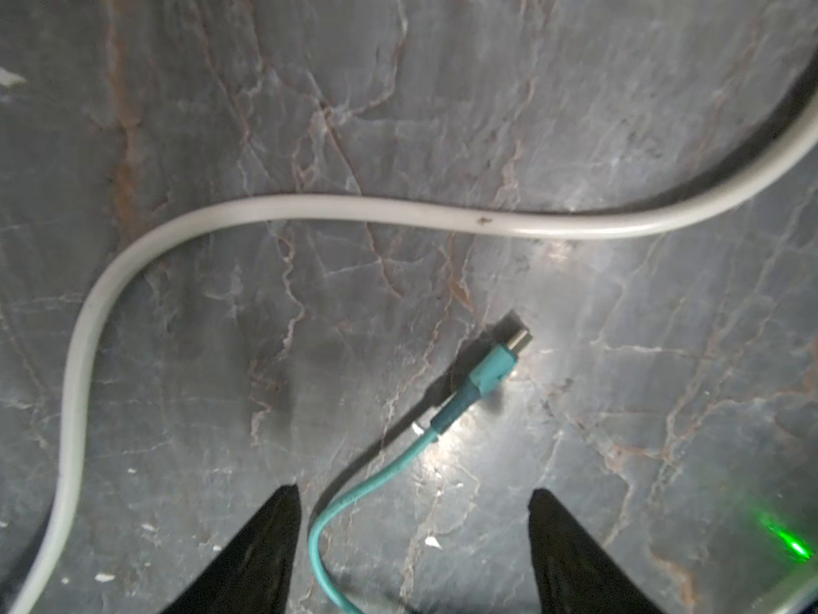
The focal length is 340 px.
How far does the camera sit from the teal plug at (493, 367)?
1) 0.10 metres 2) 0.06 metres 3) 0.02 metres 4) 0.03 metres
1
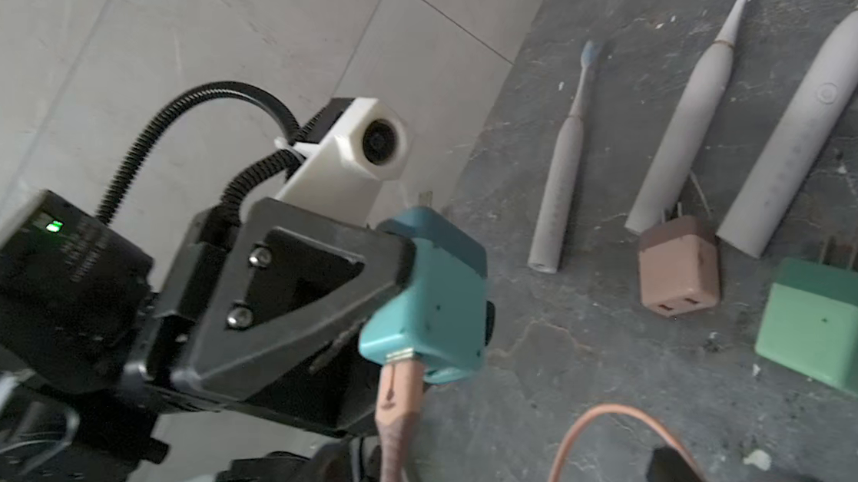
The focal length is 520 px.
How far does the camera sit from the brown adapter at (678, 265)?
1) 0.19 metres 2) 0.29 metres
2
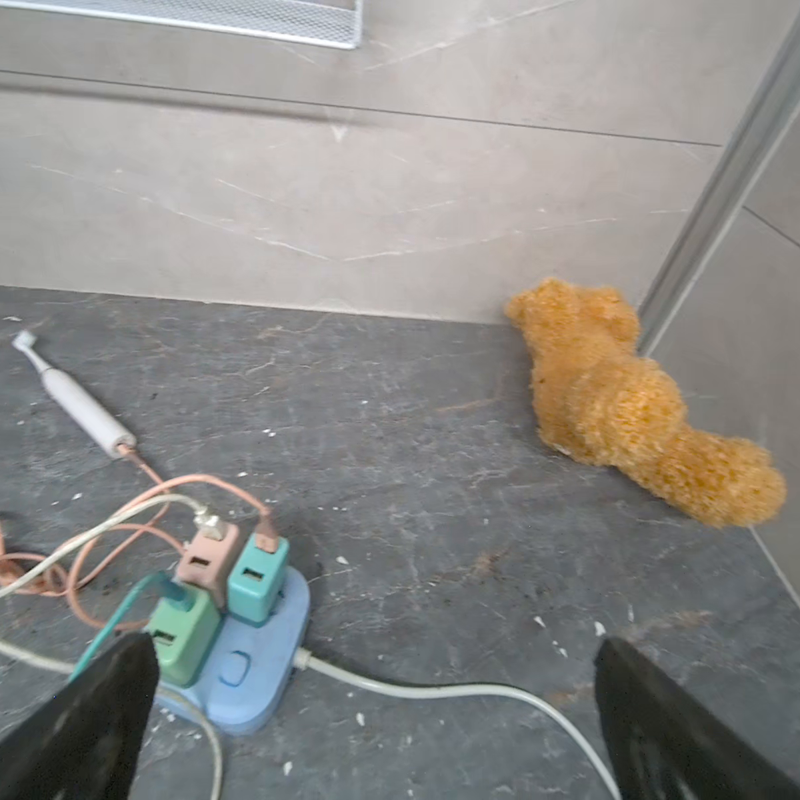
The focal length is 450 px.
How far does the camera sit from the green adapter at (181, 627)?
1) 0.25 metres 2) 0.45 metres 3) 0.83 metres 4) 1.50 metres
1
